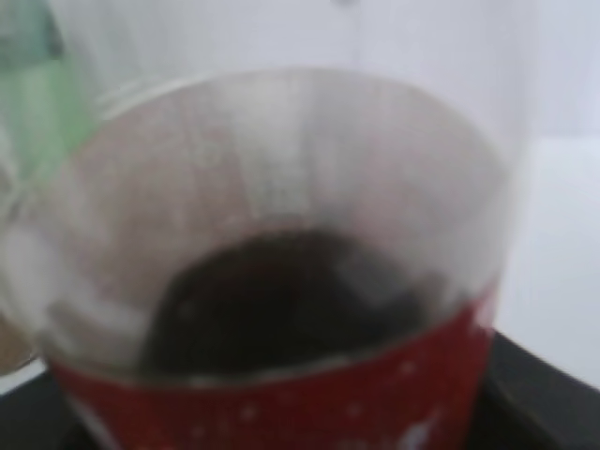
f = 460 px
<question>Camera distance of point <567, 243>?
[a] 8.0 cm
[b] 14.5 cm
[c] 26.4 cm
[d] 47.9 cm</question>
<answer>[c] 26.4 cm</answer>
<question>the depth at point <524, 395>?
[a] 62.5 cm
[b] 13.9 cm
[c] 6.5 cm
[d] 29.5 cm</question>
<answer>[c] 6.5 cm</answer>
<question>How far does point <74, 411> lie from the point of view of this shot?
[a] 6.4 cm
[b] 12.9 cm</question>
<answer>[a] 6.4 cm</answer>
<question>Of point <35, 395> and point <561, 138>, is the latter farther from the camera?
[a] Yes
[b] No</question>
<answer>[a] Yes</answer>
